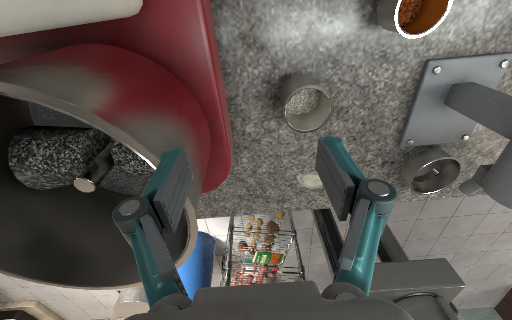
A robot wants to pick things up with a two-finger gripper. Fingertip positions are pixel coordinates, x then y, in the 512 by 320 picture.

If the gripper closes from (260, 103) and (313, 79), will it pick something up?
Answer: No

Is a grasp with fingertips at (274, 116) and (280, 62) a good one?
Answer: No

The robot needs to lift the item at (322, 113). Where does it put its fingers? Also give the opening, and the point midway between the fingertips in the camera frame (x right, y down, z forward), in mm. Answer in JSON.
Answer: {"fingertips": [[277, 108], [322, 80]], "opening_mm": 90, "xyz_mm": [77, -116, 402]}

